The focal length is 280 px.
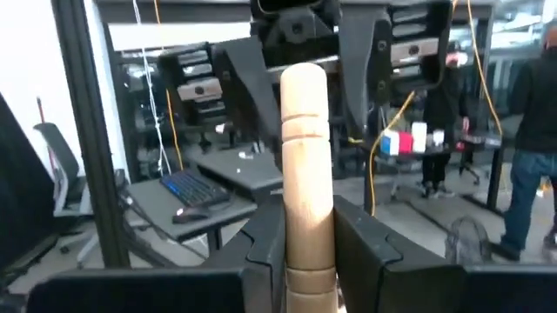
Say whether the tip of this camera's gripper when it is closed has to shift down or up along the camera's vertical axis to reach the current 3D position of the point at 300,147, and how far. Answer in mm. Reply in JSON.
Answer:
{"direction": "up", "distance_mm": 22}

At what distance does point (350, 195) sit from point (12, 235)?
10.707 feet

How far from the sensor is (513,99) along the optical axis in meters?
1.960

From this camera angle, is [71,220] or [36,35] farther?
[71,220]

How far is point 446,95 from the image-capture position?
288.3 centimetres

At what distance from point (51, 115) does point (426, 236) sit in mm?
3707

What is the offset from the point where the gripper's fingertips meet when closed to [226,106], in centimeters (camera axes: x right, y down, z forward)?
(-4.9, -5.2, 7.8)

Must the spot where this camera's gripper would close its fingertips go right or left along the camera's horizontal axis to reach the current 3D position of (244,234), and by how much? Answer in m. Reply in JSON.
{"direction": "left", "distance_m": 0.021}

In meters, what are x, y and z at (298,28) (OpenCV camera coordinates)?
(0.010, -0.085, 0.186)

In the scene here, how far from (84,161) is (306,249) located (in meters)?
0.528

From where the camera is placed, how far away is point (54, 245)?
261.3cm

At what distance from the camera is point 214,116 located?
0.675 ft

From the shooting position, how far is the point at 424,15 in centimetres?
17.0

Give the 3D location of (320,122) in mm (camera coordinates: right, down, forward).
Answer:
(13, -12, 97)

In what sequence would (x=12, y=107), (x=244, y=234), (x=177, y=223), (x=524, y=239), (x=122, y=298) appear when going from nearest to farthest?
(x=122, y=298) → (x=244, y=234) → (x=177, y=223) → (x=524, y=239) → (x=12, y=107)

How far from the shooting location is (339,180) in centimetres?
406.6

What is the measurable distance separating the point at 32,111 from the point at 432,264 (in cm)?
346.5

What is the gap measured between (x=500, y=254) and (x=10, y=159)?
158.43 inches

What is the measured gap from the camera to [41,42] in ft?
8.499

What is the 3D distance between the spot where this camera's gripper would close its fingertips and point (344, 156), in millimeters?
4170

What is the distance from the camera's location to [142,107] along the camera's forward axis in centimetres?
343.3

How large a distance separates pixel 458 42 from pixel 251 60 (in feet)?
13.689

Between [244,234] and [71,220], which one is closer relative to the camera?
[244,234]

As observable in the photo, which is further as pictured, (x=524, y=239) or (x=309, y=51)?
(x=524, y=239)

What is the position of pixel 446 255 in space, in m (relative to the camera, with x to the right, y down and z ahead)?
(0.902, 0.547, 1.552)

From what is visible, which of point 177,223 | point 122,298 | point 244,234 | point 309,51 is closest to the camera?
point 122,298

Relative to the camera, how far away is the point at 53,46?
2.659m
